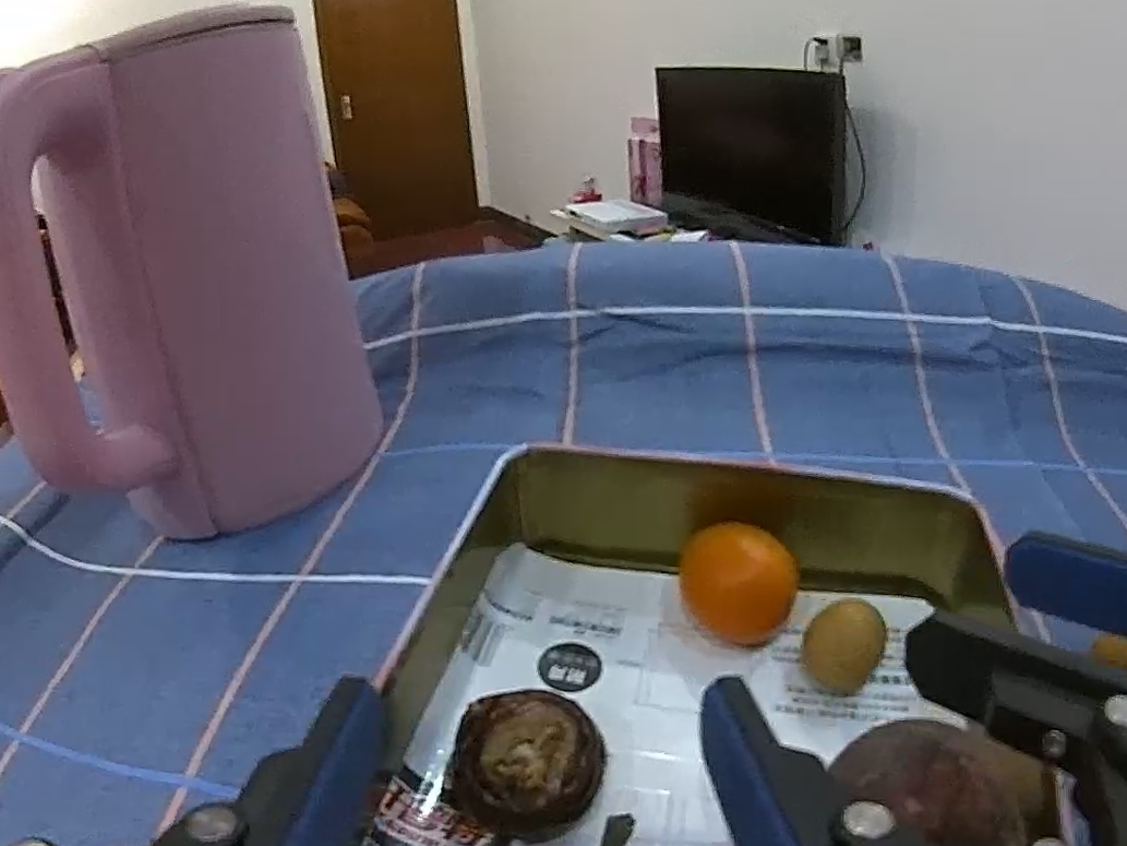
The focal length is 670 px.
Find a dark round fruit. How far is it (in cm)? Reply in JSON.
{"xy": [530, 759], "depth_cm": 14.4}
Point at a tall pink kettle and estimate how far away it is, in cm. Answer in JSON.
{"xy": [172, 143], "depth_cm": 18.2}
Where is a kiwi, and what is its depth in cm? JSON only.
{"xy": [844, 641], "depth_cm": 16.7}
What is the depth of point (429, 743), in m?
0.17
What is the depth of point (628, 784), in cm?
16.2
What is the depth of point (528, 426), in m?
0.31
